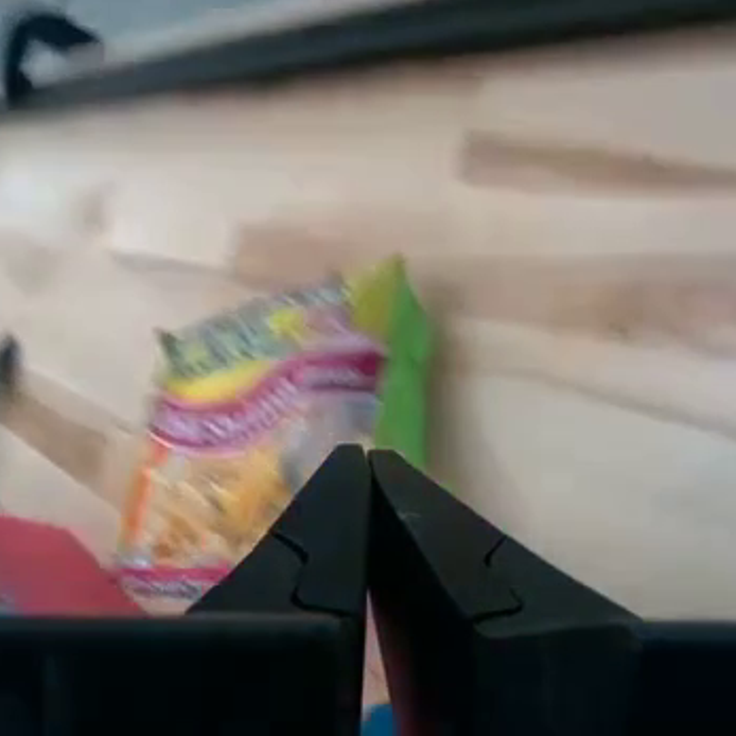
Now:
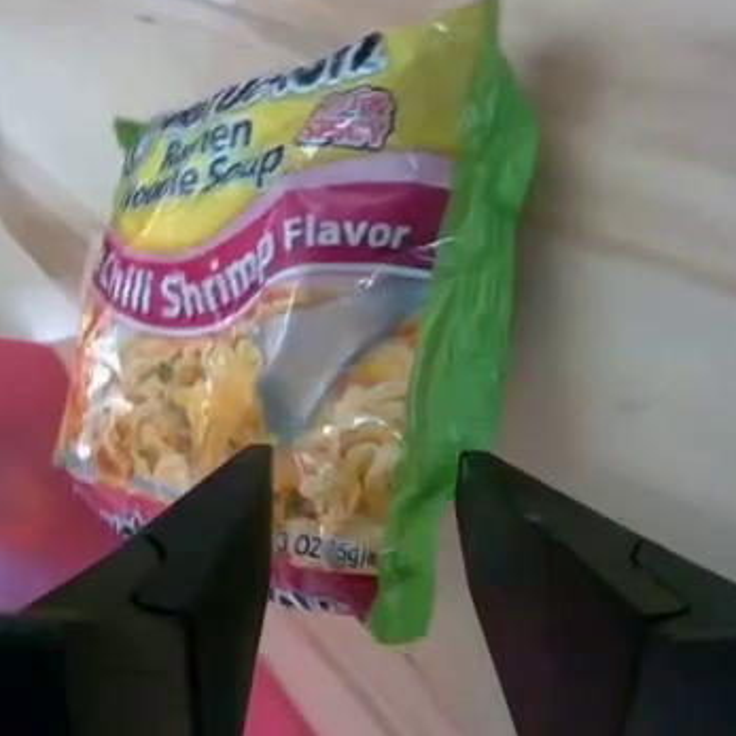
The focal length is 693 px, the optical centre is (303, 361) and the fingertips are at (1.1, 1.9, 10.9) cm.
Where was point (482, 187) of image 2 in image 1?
[403, 352]
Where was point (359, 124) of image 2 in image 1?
[334, 320]
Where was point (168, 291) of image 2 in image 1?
[214, 426]
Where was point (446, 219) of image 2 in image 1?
[386, 369]
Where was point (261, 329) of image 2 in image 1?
[282, 435]
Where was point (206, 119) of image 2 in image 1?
[234, 322]
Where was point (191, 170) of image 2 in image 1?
[227, 351]
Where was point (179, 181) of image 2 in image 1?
[218, 359]
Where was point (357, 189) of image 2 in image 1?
[336, 354]
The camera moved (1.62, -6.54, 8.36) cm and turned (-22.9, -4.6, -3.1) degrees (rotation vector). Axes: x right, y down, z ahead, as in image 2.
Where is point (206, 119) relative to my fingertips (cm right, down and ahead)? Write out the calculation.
Same point in image 1: (234, 322)
Lens distortion: small
Without the rotation = (234, 322) rotated by (22.9, 4.6, 3.1) degrees = (297, 19)
Shift in y = 19 - 119 = -100 px
Pixels from centre = 19 - 361 = -342 px
Depth = (focal length · move down - pixels from centre · move ahead) / shift = (693 · (-6.54) - (-342) · 8.36) / (-100) = (-4532.22 - (-2859.12)) / (-100) = -1673.1 / (-100) = 16.7 cm
Right of the camera = (x - centre x) · depth / focal length = (206 - 303) · 16.7 / 693 = -2.3 cm
Down from the camera = (y - centre y) · depth / focal length = (119 - 361) · 16.7 / 693 = -5.8 cm
Offset = (right, down, depth) - fingertips = (-2.3, -5.8, 16.7) - (1.1, 1.9, 10.9) = (-3.4, -7.7, 5.8) cm
Between the fingers? no
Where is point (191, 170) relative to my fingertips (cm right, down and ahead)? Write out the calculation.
Same point in image 1: (227, 351)
Lens distortion: small
Without the rotation = (227, 351) rotated by (22.9, 4.6, 3.1) degrees = (288, 54)
Shift in y = 54 - 170 = -116 px
Pixels from centre = 54 - 361 = -307 px
Depth = (focal length · move down - pixels from centre · move ahead) / shift = (693 · (-6.54) - (-307) · 8.36) / (-116) = (-4532.22 - (-2566.52)) / (-116) = -1965.7 / (-116) = 16.9 cm
Right of the camera = (x - centre x) · depth / focal length = (191 - 303) · 16.9 / 693 = -2.7 cm
Down from the camera = (y - centre y) · depth / focal length = (170 - 361) · 16.9 / 693 = -4.7 cm
Offset = (right, down, depth) - fingertips = (-2.7, -4.7, 16.9) - (1.1, 1.9, 10.9) = (-3.8, -6.6, 6.0) cm
Between the fingers? no
